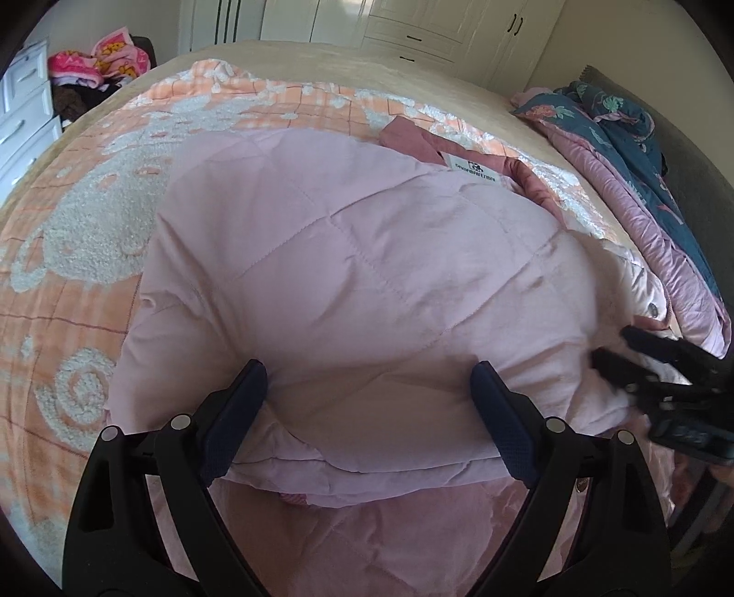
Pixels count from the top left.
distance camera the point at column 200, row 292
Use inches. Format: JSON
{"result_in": 3.7}
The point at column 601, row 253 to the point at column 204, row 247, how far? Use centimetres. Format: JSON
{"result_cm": 25.9}
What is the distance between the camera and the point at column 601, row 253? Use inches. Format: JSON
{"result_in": 6.5}
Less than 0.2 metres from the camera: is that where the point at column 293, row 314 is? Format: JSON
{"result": true}
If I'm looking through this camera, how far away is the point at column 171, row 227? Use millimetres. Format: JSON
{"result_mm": 100}
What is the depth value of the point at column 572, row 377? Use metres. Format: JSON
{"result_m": 0.103}
